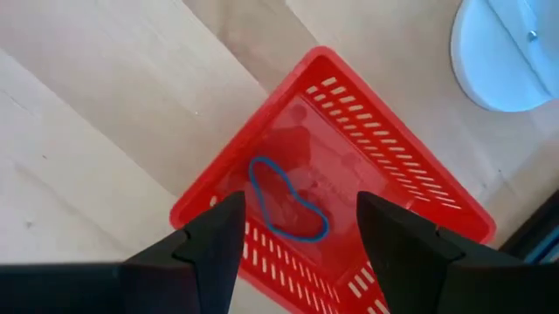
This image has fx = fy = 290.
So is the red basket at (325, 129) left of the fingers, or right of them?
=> I'd say right.
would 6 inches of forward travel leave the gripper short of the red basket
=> no
